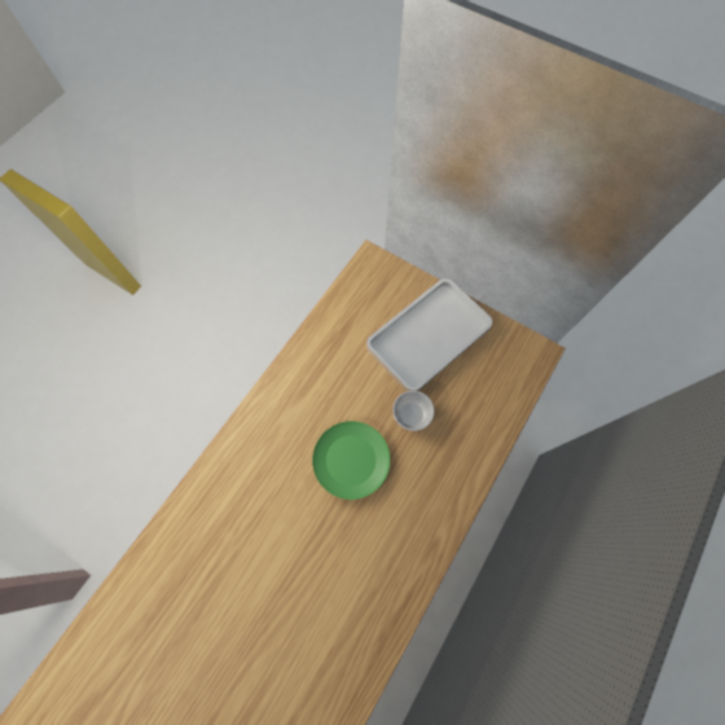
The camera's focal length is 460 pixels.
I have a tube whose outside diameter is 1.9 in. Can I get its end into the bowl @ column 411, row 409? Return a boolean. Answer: true
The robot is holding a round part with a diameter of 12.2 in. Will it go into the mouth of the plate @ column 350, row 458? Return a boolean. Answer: false
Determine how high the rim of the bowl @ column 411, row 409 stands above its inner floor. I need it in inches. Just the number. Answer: 1.5
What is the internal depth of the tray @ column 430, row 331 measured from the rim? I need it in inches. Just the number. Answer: 0.9
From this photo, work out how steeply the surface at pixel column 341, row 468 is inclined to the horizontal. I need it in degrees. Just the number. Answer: 0
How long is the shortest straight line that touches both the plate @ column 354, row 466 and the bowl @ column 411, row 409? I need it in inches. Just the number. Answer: 1.9
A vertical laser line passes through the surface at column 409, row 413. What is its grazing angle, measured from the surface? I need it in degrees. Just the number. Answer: 90
